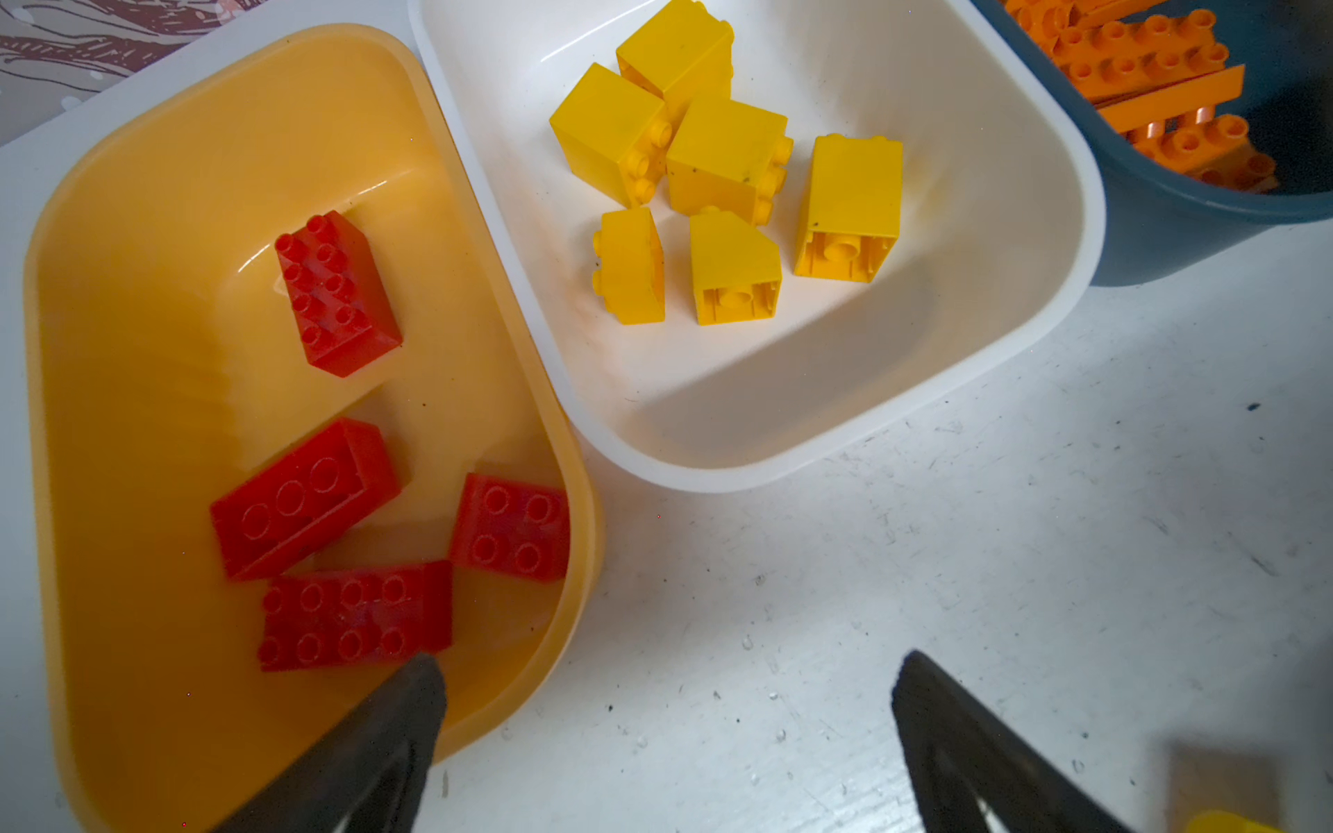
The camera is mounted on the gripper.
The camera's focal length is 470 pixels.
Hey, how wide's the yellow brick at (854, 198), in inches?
About 1.3 in
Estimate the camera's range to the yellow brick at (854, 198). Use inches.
About 6.6 in
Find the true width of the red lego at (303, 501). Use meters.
About 0.036 m
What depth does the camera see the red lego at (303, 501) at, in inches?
About 7.0 in
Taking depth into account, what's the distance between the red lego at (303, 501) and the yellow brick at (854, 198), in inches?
About 9.1 in
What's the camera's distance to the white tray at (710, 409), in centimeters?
About 19.0 cm
